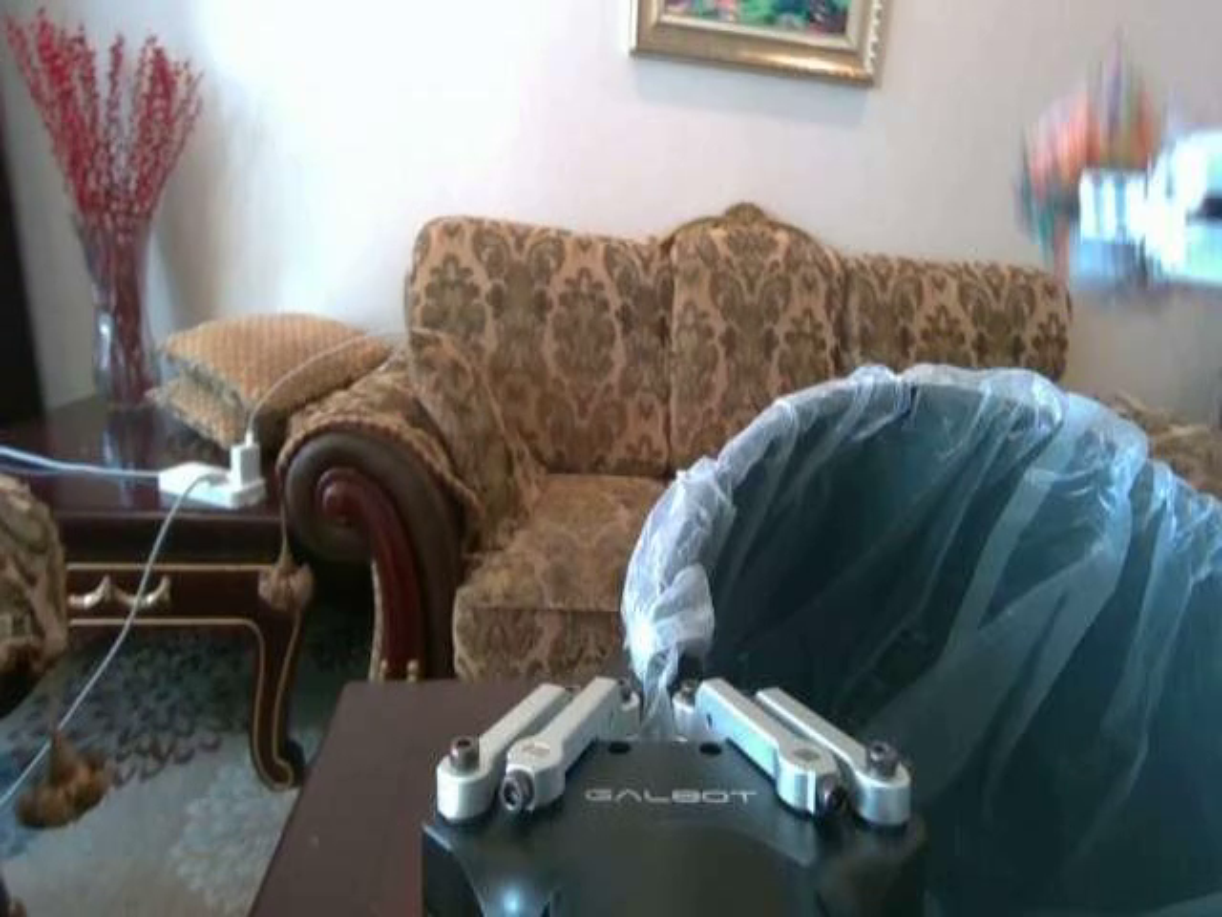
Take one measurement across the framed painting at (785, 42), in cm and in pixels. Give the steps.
True size ~ 83.4 cm
Edge pixels: (632, 42), (881, 42)
Apparent size = 881 - 632 = 249 px
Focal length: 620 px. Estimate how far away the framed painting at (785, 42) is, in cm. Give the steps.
Distance = focal length * true size / apparent size = 620 * 83.4 / 249 = 207.7 cm
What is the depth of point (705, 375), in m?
1.83
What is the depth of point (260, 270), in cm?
193.5
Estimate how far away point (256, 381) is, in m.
1.47
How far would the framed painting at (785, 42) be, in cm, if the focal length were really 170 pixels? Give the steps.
Distance = focal length * true size / apparent size = 170 * 83.4 / 249 = 56.9 cm
